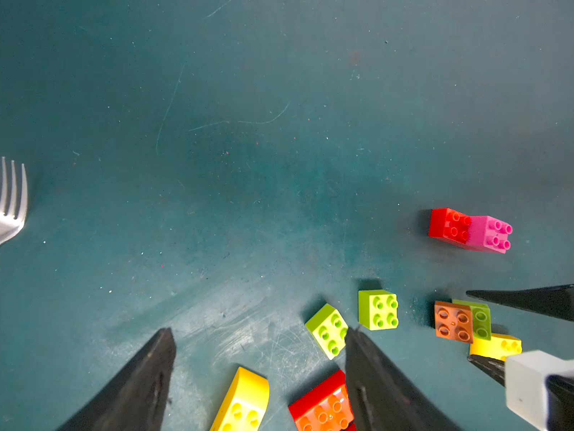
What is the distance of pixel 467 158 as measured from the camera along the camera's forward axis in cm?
32.1

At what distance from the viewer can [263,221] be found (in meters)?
0.23

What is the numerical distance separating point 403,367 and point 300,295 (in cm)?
14.3

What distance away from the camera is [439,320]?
0.28 meters

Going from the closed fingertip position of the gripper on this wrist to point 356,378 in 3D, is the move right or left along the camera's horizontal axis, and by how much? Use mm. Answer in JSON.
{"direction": "right", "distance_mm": 35}

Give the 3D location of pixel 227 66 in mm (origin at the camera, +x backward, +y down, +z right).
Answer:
(-230, -137, -60)

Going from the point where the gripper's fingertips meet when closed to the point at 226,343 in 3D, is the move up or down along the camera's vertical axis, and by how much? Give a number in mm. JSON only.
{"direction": "down", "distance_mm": 62}

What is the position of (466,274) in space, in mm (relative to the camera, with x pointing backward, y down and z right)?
(-313, 65, 212)

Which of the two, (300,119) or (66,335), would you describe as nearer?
(66,335)

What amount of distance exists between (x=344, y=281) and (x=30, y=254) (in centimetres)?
28.0

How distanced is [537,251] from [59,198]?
54.4 centimetres

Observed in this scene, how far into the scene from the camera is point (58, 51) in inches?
7.20

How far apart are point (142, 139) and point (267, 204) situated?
12.7cm

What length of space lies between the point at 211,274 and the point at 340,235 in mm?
136

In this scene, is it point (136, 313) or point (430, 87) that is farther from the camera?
point (430, 87)

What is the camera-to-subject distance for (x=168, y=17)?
0.21m

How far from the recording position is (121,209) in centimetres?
19.5

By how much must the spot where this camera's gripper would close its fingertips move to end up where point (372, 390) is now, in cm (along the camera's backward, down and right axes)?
(1.5, 0.3, 3.6)

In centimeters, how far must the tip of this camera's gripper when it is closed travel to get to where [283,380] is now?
17.2

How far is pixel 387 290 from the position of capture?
10.90 inches

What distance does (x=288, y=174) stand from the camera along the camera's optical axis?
246 millimetres

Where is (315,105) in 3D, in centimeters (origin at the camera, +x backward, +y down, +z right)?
(-25.8, -11.0, 2.9)

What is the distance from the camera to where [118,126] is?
19.6 cm

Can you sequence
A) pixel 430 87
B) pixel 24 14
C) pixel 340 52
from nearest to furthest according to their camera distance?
pixel 24 14 → pixel 340 52 → pixel 430 87

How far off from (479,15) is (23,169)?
53.2cm

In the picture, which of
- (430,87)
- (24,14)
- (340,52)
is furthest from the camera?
(430,87)
